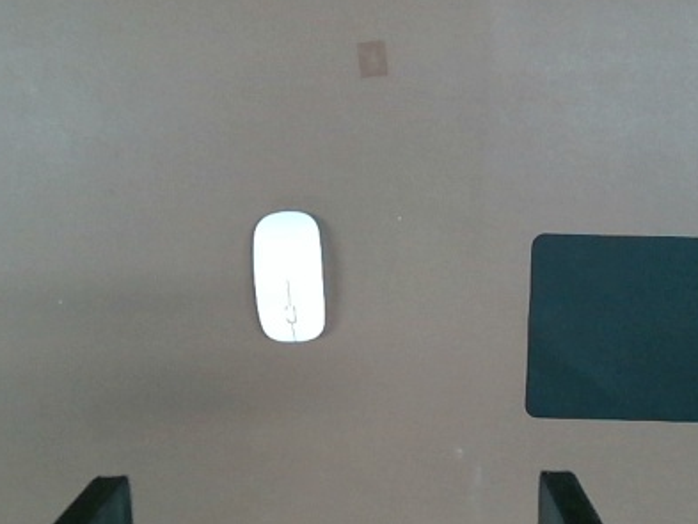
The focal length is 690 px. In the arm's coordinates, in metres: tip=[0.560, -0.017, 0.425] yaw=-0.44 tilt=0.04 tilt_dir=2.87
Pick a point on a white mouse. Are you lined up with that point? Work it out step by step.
White mouse: pixel (288, 237)
Spot straight below the gripper: (388, 251)
Gap right in the picture ≈ -0.083 m
Gap up in the picture ≈ 0.015 m
Picture right, in the arm's axes = (cos(yaw), sin(yaw)) = (cos(-0.44), sin(-0.44)) = (0.905, -0.426)
Picture up, in the arm's axes = (-sin(yaw), cos(yaw)) = (0.426, 0.905)
Move = gap right × picture right + gap up × picture up = -0.083 × (0.905, -0.426) + 0.015 × (0.426, 0.905) = (-0.069, 0.049) m
Target = tip + move = (0.560, -0.017) + (-0.069, 0.049) = (0.491, 0.032) m
Distance to move = √((-0.069)² + 0.049²) = 0.085 m
Lined up (within 0.02 m)? 0.085 ≥ 0.02, so no
